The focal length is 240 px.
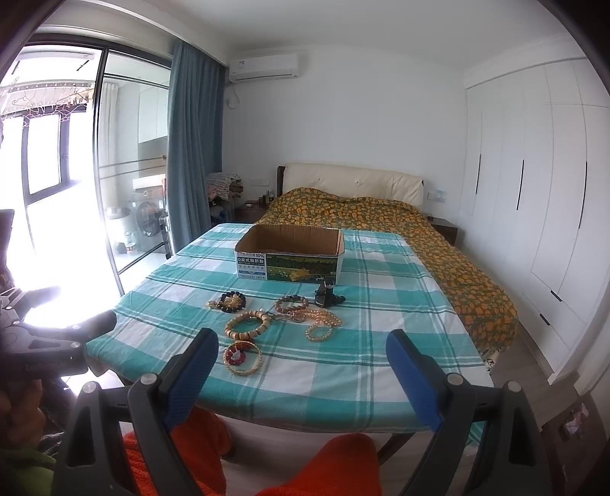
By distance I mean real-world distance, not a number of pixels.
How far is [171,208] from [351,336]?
1.975 m

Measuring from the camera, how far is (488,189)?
1819 millimetres

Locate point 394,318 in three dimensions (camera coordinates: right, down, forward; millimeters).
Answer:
(208, 119, 481)

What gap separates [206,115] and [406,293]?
2682mm

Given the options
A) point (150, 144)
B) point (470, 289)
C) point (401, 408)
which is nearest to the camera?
point (401, 408)

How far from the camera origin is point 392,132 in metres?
2.277

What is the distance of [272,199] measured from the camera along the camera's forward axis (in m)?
2.836

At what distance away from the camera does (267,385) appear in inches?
12.92

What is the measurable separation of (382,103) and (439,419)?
296.6 cm

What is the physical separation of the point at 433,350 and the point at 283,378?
0.287 meters

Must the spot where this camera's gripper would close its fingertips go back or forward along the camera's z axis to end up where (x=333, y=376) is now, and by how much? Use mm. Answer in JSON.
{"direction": "forward", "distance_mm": 218}

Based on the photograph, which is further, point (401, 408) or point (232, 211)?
point (232, 211)

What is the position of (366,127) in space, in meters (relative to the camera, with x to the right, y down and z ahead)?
(0.766, -1.574, 2.302)

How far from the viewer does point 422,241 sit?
5.677 feet

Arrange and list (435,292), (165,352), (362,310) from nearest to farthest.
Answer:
(165,352) → (362,310) → (435,292)

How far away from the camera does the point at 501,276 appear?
1.630 metres

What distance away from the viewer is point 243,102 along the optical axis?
2343 millimetres

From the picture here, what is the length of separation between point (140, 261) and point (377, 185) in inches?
102.16

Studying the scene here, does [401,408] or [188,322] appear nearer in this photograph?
[401,408]

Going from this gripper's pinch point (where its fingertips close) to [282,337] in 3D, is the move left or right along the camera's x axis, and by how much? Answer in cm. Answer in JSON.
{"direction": "left", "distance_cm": 3.5}

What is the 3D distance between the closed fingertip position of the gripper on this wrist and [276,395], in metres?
0.246

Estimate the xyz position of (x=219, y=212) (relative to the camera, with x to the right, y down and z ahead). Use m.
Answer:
(-0.898, -0.572, 2.446)

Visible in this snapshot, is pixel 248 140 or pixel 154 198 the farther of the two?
pixel 248 140

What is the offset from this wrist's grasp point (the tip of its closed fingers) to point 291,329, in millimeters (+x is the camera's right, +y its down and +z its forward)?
(-20, 93, 323)

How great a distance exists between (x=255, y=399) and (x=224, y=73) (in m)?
3.324

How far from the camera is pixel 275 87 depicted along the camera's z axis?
7.286 feet

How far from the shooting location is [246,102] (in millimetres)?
2340
